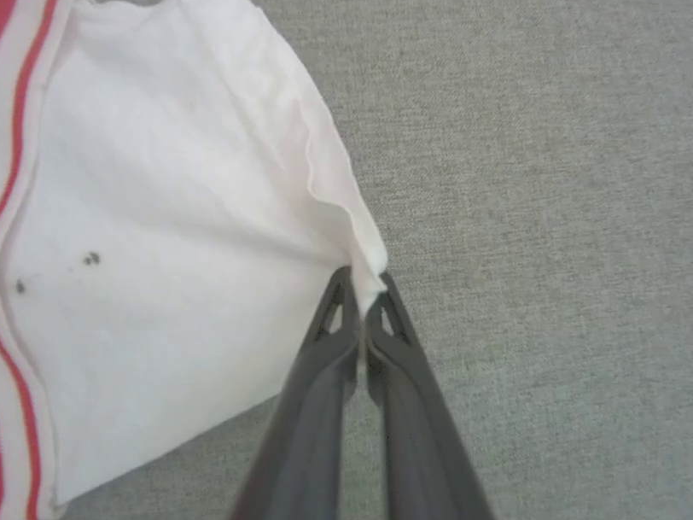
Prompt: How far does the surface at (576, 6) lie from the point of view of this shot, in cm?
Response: around 15cm

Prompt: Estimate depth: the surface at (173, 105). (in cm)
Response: around 12cm

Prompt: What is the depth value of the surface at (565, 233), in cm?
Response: around 14cm

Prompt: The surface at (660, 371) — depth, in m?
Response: around 0.14m

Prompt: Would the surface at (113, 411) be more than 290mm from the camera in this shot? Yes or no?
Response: no

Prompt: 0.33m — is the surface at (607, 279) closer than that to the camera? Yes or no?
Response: yes

